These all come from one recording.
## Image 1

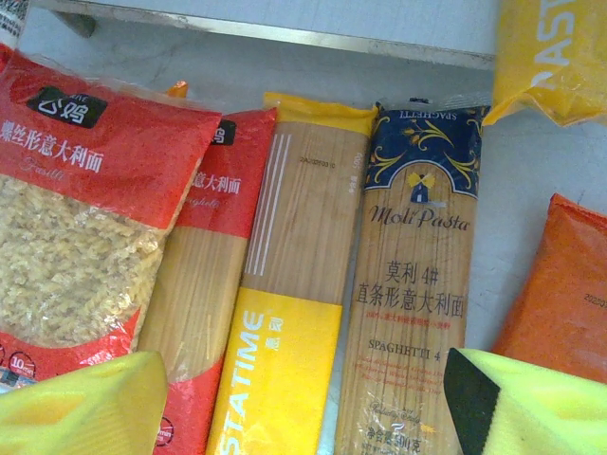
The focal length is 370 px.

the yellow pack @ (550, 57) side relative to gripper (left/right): right
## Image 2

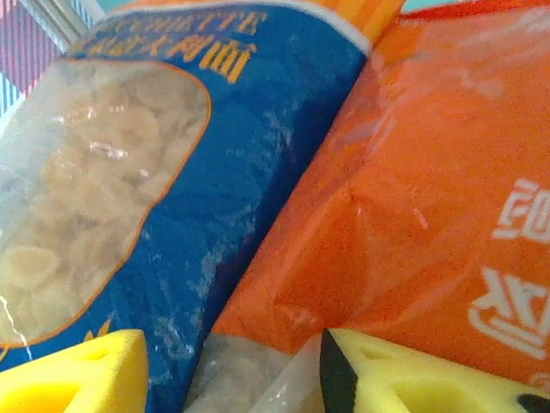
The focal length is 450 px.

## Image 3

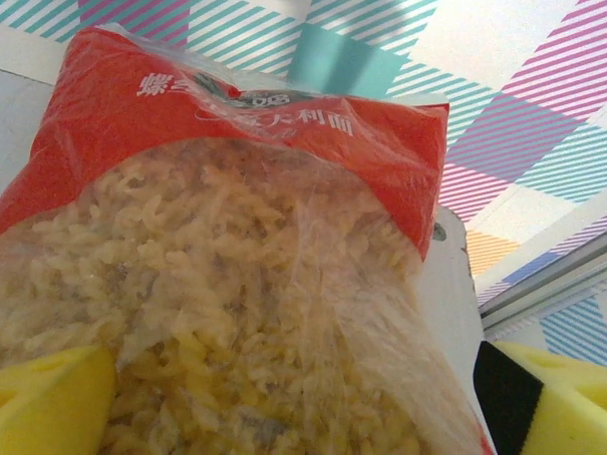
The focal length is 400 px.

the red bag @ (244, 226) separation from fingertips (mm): 40
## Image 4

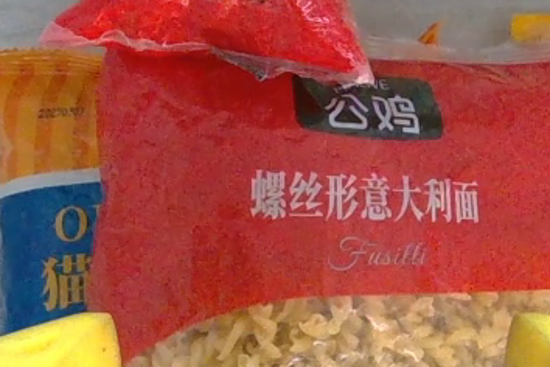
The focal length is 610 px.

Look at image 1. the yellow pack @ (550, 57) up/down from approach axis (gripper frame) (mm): up by 68
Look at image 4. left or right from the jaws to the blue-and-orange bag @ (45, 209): left
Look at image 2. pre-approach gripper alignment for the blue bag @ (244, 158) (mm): right by 4, then up by 16
